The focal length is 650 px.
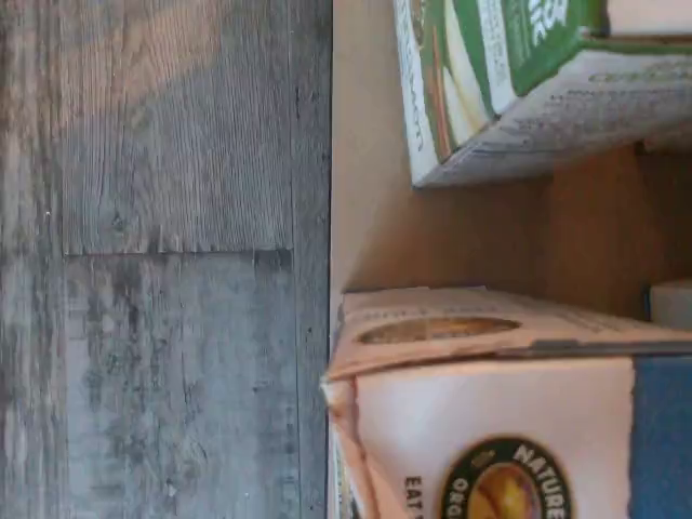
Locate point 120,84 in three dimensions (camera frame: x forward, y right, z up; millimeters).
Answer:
(377, -135, 107)

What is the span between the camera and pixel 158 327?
378 mm

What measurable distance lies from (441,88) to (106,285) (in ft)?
0.847

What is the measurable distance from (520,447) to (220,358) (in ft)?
0.974

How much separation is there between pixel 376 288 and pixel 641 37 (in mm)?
209

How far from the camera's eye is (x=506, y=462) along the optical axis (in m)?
0.101

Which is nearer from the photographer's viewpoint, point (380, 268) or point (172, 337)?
point (380, 268)

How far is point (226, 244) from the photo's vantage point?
37.7 cm

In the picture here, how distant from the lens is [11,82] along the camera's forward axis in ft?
1.238

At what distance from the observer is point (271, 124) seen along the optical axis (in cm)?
37.7

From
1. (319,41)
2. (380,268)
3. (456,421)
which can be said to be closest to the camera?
(456,421)

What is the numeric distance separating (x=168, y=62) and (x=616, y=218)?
0.847ft

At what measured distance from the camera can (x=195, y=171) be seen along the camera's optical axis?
1.237 ft

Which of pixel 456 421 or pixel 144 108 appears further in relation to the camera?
pixel 144 108

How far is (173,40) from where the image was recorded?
1.235ft

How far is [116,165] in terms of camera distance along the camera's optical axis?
37.7 cm

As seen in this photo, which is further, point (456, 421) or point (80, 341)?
point (80, 341)

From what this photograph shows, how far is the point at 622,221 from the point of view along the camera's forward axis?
303 millimetres

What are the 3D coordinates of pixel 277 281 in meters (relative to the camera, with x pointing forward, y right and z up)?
(0.378, -0.045, -0.006)

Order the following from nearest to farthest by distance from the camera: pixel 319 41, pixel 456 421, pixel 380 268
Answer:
pixel 456 421 → pixel 380 268 → pixel 319 41

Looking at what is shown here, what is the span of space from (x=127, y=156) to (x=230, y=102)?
0.067 meters

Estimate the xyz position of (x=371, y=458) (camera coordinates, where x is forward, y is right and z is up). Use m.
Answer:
(0.100, 0.002, -0.029)

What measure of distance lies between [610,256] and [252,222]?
194 millimetres
